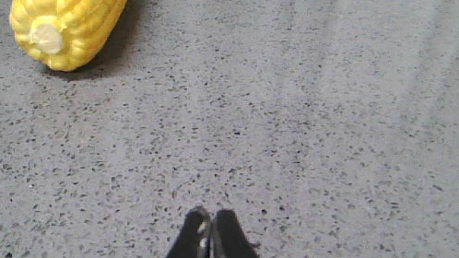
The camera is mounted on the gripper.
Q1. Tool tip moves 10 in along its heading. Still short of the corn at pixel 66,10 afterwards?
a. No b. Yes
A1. a

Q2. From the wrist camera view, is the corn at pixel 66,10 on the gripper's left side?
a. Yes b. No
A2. a

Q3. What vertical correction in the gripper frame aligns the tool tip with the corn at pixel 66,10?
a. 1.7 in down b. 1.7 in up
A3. b

